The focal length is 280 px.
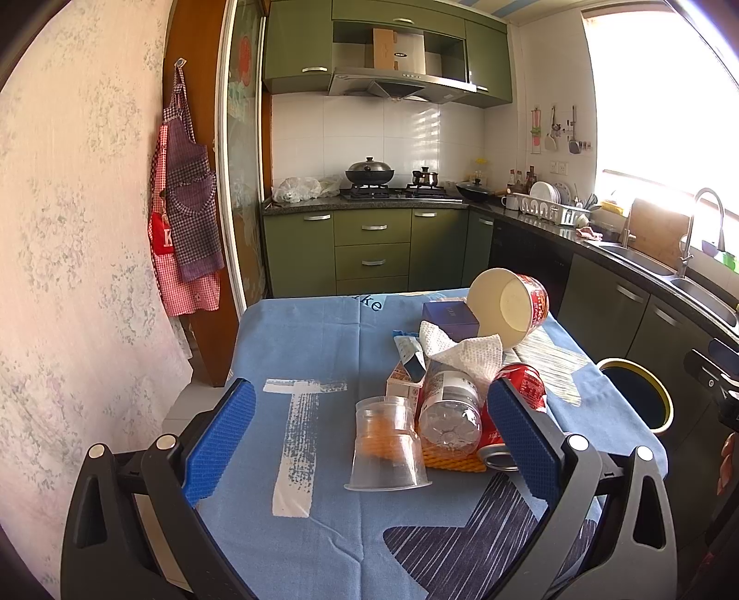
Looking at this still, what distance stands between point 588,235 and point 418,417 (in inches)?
49.47

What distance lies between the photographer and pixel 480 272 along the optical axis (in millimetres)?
1661

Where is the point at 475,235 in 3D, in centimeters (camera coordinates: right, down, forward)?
(68.0, -43.5, 165.3)

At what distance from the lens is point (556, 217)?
120.9 centimetres

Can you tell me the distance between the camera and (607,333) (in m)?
0.77

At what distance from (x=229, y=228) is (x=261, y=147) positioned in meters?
0.88

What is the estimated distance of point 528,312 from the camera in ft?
1.25

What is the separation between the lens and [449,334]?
16.75 inches

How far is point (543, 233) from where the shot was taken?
1.07 meters

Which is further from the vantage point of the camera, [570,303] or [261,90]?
[261,90]

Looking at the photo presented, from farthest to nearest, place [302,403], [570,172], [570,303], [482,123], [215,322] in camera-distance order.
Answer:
[482,123]
[570,172]
[215,322]
[570,303]
[302,403]

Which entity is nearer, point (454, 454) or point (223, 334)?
point (454, 454)

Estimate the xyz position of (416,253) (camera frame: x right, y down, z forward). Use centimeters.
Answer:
(31.6, -32.0, 174.5)

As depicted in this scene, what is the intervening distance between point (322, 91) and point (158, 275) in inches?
65.83

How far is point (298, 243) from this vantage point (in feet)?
5.19

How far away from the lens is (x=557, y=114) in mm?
1219

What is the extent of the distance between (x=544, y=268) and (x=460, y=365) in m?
1.10
